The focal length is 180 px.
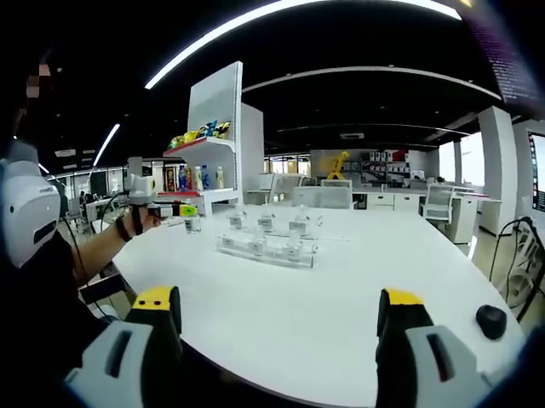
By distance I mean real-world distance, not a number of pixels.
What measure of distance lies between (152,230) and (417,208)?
2.850 meters

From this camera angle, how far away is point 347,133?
520.3 cm

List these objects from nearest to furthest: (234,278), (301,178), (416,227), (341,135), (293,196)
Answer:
(234,278)
(416,227)
(293,196)
(301,178)
(341,135)

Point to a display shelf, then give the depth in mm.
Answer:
(208, 170), 1458 mm

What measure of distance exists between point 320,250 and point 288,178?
4.327ft

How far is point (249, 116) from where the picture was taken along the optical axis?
3.399 m

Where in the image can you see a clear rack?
[266, 246]

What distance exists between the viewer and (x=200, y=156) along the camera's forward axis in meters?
1.453

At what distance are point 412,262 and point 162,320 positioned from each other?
22.96 inches

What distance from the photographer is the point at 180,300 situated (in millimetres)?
310

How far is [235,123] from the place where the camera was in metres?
1.311

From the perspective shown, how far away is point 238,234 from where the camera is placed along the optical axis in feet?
1.931

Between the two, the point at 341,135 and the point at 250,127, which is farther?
the point at 341,135

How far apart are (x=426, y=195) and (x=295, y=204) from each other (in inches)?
81.47

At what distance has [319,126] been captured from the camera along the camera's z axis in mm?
4910

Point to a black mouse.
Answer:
(492, 320)

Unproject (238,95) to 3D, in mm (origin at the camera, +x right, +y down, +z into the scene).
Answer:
(-346, -936, 1298)

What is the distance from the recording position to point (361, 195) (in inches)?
96.29

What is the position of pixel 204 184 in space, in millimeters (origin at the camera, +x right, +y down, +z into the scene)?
(-652, -178, 1470)

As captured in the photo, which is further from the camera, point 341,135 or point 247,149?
point 341,135
